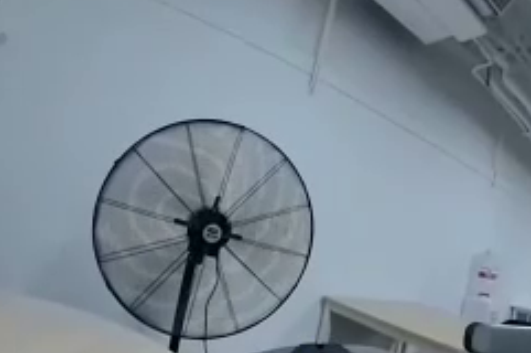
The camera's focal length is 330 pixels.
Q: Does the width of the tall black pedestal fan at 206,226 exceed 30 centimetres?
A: yes
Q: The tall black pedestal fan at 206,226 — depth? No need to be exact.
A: 46 inches
